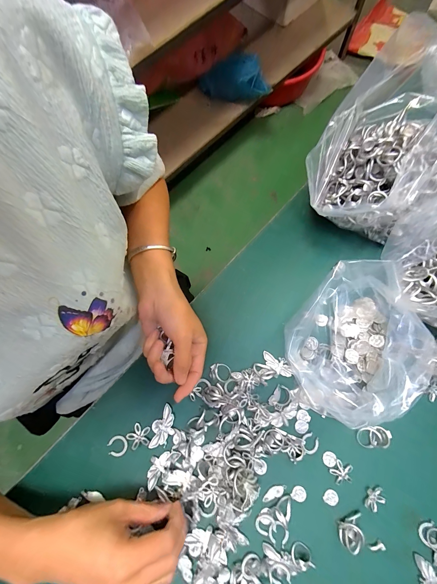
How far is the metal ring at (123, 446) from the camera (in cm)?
30.3
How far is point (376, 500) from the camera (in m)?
0.28
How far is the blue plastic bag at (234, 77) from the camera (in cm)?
99.1
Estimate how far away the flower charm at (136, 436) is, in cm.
30.2
